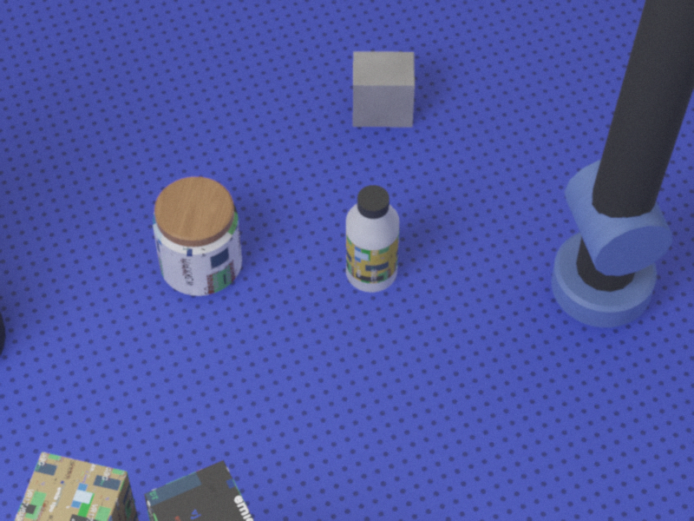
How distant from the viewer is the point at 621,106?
137.7 centimetres

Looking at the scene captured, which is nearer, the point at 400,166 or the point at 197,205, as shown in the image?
the point at 197,205

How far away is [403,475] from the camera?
1496 millimetres

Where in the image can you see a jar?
(197, 235)

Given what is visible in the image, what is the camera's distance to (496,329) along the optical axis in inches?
62.35

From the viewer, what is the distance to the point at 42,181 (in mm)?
1684

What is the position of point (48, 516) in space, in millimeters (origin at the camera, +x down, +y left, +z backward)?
(193, 225, -1247)

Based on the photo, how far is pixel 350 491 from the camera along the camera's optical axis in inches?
58.51

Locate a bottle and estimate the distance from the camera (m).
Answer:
[372,240], 1.538 m

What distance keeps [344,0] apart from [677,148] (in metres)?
0.40

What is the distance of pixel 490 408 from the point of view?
5.036 feet

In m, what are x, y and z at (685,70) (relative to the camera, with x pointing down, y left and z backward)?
(-0.150, -0.269, -1.312)

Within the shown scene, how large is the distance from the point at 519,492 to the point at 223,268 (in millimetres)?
351

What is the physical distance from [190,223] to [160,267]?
0.09 m

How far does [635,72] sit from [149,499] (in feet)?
1.69

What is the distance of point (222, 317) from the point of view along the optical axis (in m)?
1.59

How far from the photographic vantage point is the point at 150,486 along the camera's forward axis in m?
1.49

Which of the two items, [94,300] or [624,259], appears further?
[94,300]
